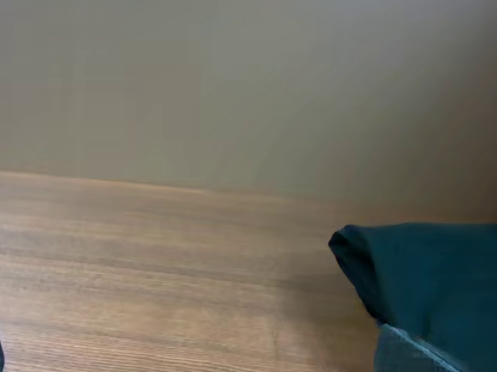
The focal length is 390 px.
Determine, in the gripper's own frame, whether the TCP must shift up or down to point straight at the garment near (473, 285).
Shift down.

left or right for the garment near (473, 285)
The answer is right.

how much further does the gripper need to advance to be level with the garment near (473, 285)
163 mm in the pointing direction.

